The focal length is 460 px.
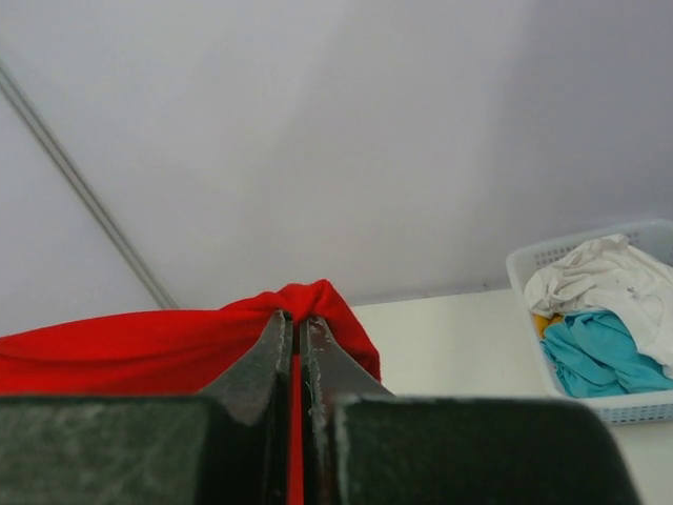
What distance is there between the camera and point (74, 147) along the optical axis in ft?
3.230

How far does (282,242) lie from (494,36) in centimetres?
57.0

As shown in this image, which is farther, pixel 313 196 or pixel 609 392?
pixel 313 196

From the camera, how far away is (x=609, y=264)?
69.5 cm

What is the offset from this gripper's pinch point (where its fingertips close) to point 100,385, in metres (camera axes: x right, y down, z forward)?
(-0.078, 0.031, 0.019)

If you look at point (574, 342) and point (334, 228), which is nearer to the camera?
point (574, 342)

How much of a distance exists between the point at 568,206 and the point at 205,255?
78.5 cm

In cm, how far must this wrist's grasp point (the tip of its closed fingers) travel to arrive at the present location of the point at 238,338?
2.9

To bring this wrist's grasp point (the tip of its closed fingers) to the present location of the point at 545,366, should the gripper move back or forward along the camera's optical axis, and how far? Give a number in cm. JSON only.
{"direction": "forward", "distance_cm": 49.5}

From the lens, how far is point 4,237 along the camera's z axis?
87.8 cm

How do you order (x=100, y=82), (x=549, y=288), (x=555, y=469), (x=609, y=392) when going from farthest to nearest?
1. (x=100, y=82)
2. (x=549, y=288)
3. (x=609, y=392)
4. (x=555, y=469)

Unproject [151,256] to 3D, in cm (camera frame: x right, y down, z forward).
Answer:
(-48.3, 0.9, 115.2)

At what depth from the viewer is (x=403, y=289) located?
1.027m

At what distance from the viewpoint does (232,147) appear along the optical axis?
0.897m

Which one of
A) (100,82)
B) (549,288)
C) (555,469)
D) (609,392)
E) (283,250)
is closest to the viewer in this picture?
(555,469)

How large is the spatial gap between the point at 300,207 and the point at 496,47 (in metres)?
0.457

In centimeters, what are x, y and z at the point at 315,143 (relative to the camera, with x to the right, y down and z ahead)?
(-4.0, -20.3, 85.2)

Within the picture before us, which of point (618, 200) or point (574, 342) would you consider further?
point (618, 200)

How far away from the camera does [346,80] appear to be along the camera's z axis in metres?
0.767

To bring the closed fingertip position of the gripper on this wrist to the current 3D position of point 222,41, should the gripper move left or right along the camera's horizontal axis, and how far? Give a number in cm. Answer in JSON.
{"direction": "left", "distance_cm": 18.4}

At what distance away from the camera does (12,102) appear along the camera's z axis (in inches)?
36.46

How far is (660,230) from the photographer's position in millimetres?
784

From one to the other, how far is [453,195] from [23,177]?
2.951 feet

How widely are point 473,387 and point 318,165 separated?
1.593 feet

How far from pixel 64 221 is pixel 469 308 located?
3.015 feet

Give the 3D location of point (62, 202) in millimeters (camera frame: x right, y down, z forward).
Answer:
(-638, -117, 1007)

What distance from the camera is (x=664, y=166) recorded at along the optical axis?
29.45 inches
